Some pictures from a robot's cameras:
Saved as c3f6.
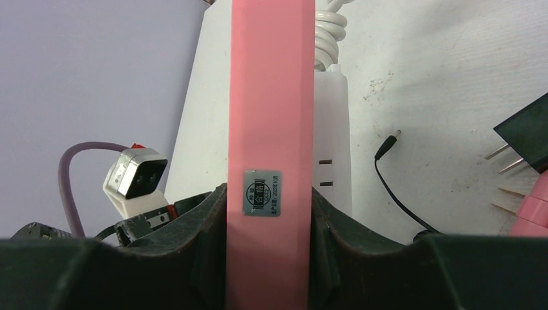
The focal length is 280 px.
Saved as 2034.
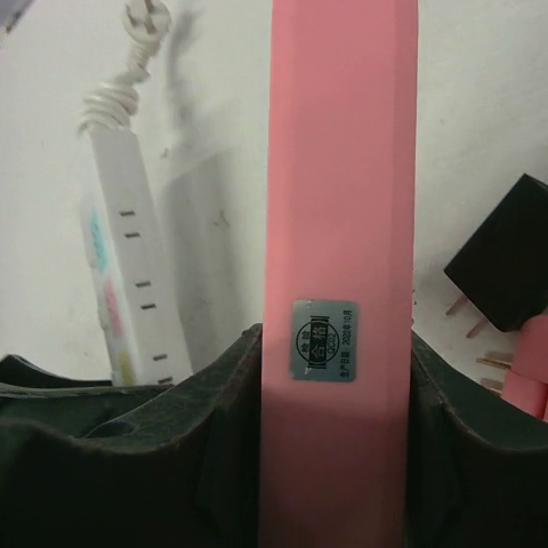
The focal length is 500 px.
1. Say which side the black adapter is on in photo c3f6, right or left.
Right
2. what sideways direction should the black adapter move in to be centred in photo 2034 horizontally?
Left
